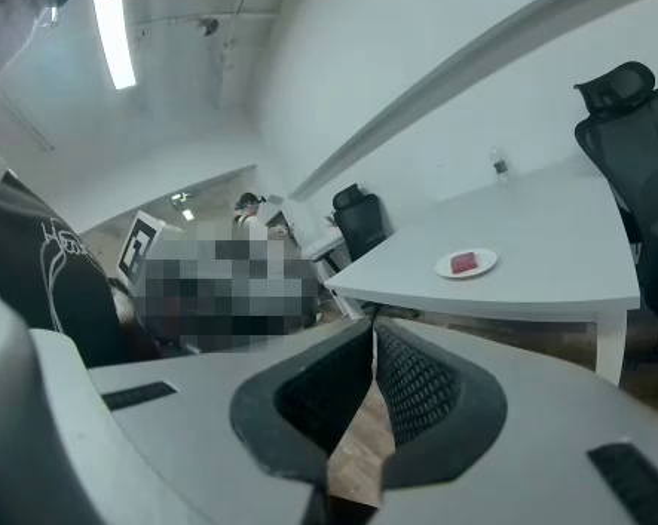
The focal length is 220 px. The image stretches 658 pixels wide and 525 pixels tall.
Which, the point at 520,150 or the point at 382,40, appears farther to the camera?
the point at 382,40

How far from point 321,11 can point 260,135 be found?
198.9cm

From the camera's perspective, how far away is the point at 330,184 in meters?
2.34

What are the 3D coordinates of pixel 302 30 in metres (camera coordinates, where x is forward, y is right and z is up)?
(1.283, -0.338, 1.885)

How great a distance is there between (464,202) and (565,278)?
905 millimetres

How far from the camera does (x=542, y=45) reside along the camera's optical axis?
0.39 metres

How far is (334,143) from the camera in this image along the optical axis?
5.606 ft

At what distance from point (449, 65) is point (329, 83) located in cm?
97.6

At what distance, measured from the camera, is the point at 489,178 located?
1.01 meters

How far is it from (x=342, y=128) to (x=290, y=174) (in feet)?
4.09

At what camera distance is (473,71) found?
2.383ft

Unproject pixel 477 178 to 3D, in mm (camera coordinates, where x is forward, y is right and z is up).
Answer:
(1066, 869, 472)

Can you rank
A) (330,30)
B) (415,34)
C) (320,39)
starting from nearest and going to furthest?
(415,34)
(330,30)
(320,39)

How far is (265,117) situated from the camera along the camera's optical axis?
2.48 m

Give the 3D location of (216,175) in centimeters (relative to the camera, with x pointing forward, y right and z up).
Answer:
(274.5, -152.3, 106.7)

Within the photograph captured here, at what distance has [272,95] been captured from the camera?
2.11m

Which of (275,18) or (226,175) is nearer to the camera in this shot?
(275,18)

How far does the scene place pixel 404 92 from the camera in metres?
1.00

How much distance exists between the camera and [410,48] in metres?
0.80

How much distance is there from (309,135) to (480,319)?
208.9 centimetres

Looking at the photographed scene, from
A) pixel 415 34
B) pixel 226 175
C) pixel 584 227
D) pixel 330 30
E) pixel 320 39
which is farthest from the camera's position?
pixel 226 175

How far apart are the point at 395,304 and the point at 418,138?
1183mm

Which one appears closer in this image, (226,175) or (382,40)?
(382,40)
